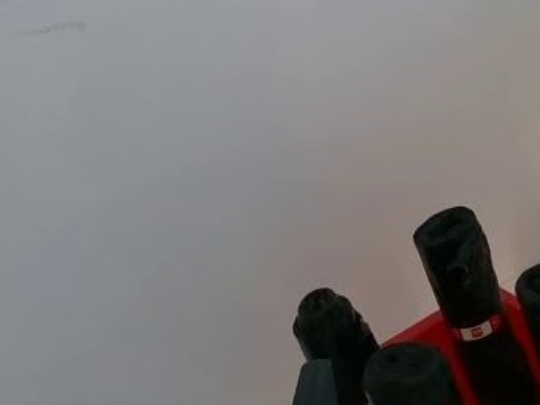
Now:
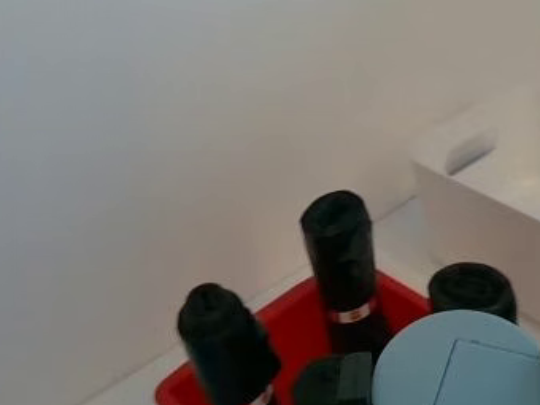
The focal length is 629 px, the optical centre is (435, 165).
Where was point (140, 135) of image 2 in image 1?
[294, 175]
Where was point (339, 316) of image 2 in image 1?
[461, 333]
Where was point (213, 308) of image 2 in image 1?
[320, 307]
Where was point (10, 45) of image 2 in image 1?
[186, 102]
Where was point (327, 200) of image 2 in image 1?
[443, 215]
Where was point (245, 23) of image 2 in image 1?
[380, 70]
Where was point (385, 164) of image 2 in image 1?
out of view
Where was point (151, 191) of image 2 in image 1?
[307, 226]
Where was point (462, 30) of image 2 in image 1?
out of view
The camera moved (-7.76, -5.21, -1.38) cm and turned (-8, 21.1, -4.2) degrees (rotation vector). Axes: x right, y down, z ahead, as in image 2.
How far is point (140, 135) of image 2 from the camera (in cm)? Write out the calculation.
In image 1: (294, 175)
Lens distortion: small
Without the rotation = (294, 175) rotated by (8, -21.1, 4.2) degrees = (15, 58)
Shift in x = 15 − 140 = -125 px
Pixels from centre = 15 − 435 = -420 px
Depth = (focal length × move right − pixels from centre × move ahead) / shift = (629 × (-7.76) − (-420) × (-1.38)) / (-125) = (-4881.04 − 579.6) / (-125) = -5460.64 / (-125) = 43.7 cm
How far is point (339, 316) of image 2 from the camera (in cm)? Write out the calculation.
In image 1: (461, 333)
Lens distortion: small
Without the rotation = (461, 333) rotated by (8, -21.1, 4.2) degrees = (214, 240)
Shift in x = 214 − 339 = -125 px
Pixels from centre = 214 − 435 = -221 px
Depth = (focal length × move right − pixels from centre × move ahead) / shift = (629 × (-7.76) − (-221) × (-1.38)) / (-125) = (-4881.04 − 304.98) / (-125) = -5186.02 / (-125) = 41.5 cm
